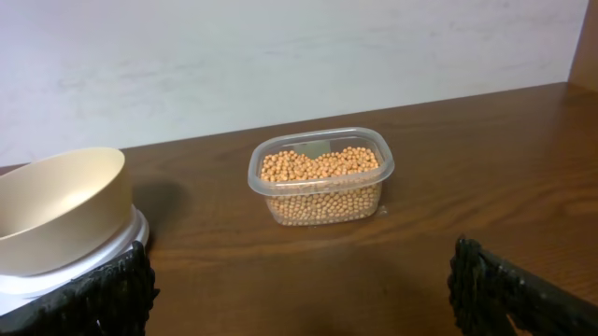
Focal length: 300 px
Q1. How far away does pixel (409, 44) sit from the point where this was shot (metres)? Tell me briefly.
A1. Looking through the camera, pixel (409, 44) is about 0.555 m away.

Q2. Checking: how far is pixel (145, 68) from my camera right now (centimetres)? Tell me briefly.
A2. From where the picture was taken, pixel (145, 68) is about 54.7 cm away.

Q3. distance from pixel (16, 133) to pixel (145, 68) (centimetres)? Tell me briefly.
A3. Measured point to point, pixel (16, 133) and pixel (145, 68) are 30.8 cm apart.

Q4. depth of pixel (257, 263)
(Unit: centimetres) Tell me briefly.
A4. Pixel (257, 263) appears at a camera distance of 31.8 cm.

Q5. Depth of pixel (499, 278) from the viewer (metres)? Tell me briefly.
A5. In camera coordinates, pixel (499, 278) has a depth of 0.074 m.

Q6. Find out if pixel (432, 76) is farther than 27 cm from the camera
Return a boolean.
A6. true

